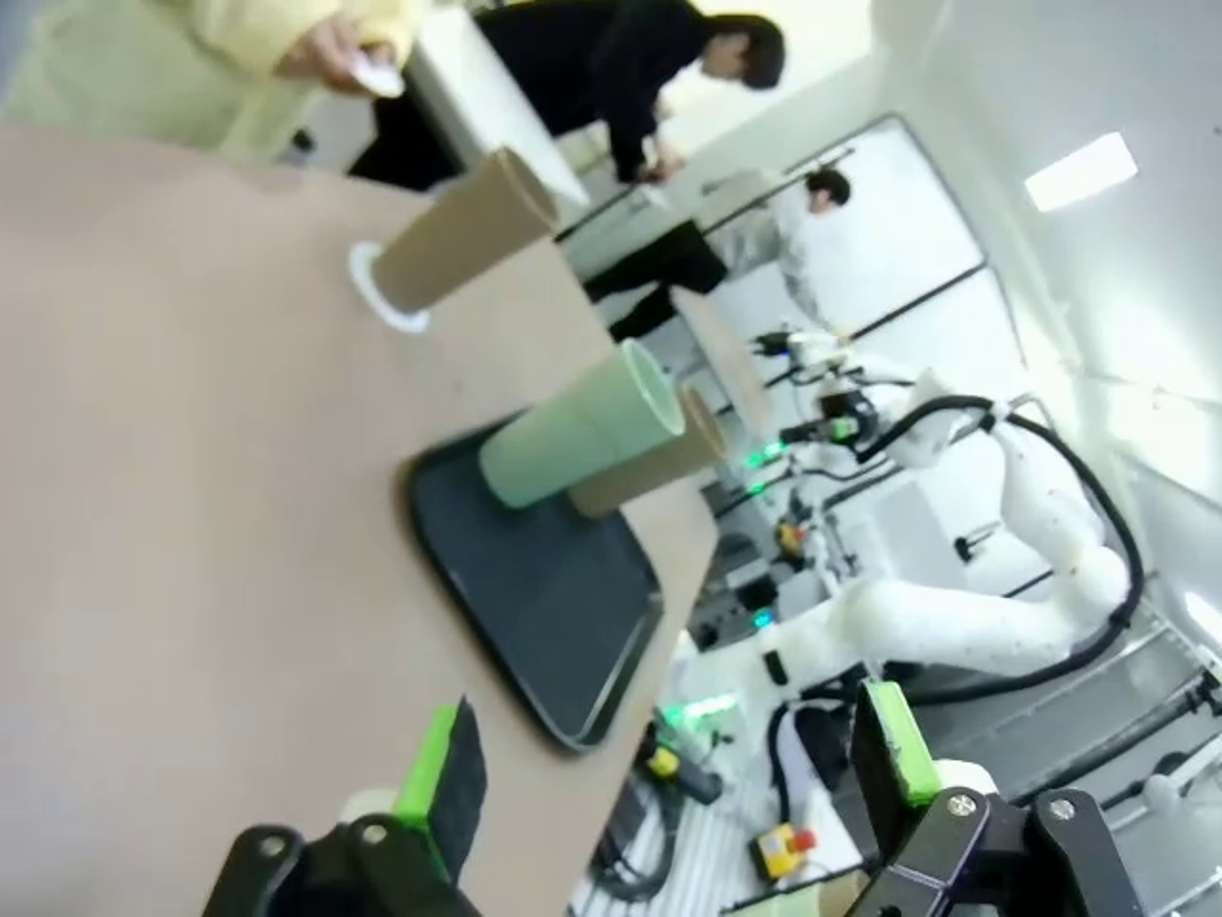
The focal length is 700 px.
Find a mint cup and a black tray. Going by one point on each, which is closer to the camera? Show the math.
Mint cup: pixel (617, 411), depth ≈ 52.8 cm
Black tray: pixel (554, 587), depth ≈ 59.7 cm
Comparison: 52.8 < 59.7
Answer: mint cup
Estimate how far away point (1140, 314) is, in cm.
264.7
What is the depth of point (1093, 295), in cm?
302.8
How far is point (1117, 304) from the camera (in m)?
2.832
